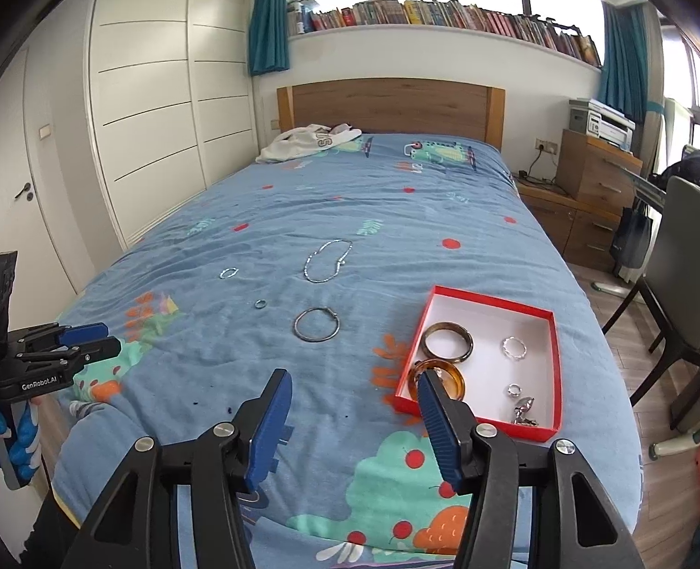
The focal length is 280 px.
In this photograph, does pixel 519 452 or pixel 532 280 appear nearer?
pixel 519 452

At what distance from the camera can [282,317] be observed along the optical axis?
44.1 centimetres

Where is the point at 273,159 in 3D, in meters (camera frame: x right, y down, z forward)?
(-0.435, -0.714, 1.455)

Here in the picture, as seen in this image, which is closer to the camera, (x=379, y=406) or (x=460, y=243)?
(x=379, y=406)

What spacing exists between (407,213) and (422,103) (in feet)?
4.127

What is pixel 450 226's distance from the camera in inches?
27.37

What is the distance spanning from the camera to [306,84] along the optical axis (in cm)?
162.3

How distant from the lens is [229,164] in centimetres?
176.1

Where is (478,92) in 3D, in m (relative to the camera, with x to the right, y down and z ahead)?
(0.793, -1.227, 1.342)

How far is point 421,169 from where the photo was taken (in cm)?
116.4

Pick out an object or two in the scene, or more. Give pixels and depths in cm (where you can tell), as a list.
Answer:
- grey chair (687, 265)
- chain necklace (328, 259)
- red box (485, 367): 34.0 cm
- small ring (260, 304)
- thin silver bracelet (228, 273)
- large silver hoop (316, 325)

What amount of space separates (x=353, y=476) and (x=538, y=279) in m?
0.499

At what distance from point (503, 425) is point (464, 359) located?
0.383 ft

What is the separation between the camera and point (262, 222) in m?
0.738

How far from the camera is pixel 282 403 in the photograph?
0.095 meters

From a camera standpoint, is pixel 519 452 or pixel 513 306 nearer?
pixel 519 452

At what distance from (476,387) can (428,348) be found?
8.7 centimetres

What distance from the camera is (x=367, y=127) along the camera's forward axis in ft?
5.569
